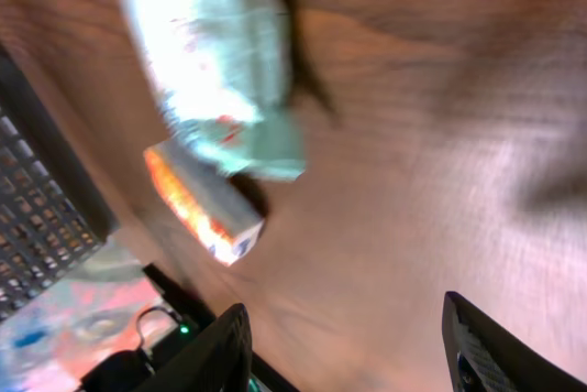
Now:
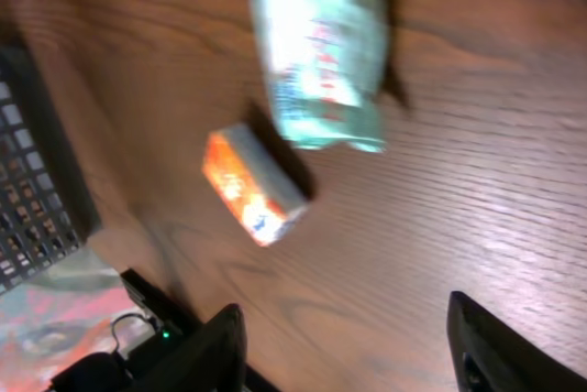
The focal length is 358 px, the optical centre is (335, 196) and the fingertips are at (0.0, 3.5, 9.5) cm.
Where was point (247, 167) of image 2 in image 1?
[186, 186]
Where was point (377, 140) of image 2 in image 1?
[293, 161]
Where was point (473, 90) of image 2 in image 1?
[404, 88]
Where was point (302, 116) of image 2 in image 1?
[200, 141]
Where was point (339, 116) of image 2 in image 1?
[240, 137]
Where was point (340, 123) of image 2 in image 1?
[243, 147]
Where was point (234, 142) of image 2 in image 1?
[168, 159]
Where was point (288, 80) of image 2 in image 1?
[172, 100]
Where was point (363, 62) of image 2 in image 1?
[252, 65]
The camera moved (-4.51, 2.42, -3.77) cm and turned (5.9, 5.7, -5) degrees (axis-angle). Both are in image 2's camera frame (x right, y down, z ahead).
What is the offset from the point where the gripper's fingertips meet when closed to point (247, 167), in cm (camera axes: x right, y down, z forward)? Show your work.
In image 1: (186, 186)
Lens distortion: small
Corrected for the turn = (186, 186) rotated by (-5.9, -5.7, 5) degrees = (142, 208)
Parallax in x = 142 - 247 = -105 px
Pixels from centre = 142 - 335 = -193 px
Depth = (focal length * move right - pixels from centre * move ahead) / parallax = (358 * (-4.51) - (-193) * (-3.77)) / (-105) = (-1614.58 - 727.61) / (-105) = -2342.19 / (-105) = 22.3 cm
Right of the camera = (x - centre x) * depth / focal length = (247 - 335) * 22.3 / 358 = -5.5 cm
Down from the camera = (y - centre y) * depth / focal length = (167 - 196) * 22.3 / 358 = -1.8 cm
From the fingertips = (right, down, depth) - fingertips = (-5.5, -1.8, 22.3) - (0.0, 3.5, 9.5) = (-5.5, -5.3, 12.8) cm
Between the fingers? no
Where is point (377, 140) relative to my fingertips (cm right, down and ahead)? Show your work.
In image 1: (293, 161)
Lens distortion: small
Corrected for the turn = (293, 161) rotated by (-5.9, -5.7, 5) degrees = (258, 193)
Parallax in x = 258 - 377 = -119 px
Pixels from centre = 258 - 335 = -77 px
Depth = (focal length * move right - pixels from centre * move ahead) / parallax = (358 * (-4.51) - (-77) * (-3.77)) / (-119) = (-1614.58 - 290.29) / (-119) = -1904.87 / (-119) = 16.0 cm
Right of the camera = (x - centre x) * depth / focal length = (377 - 335) * 16.0 / 358 = 1.9 cm
Down from the camera = (y - centre y) * depth / focal length = (140 - 196) * 16.0 / 358 = -2.5 cm
From the fingertips = (right, down, depth) - fingertips = (1.9, -2.5, 16.0) - (0.0, 3.5, 9.5) = (1.9, -6.0, 6.5) cm
Between the fingers? no
